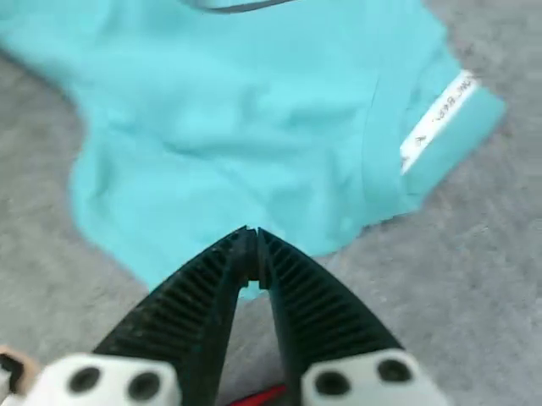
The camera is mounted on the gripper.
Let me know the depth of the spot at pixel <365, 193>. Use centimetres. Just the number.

21.7

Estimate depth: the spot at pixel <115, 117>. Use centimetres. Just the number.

19.2

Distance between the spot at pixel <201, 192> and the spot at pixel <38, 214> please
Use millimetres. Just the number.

87

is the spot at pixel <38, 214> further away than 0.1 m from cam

yes

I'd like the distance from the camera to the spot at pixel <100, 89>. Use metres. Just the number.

0.187

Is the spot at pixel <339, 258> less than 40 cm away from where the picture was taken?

yes

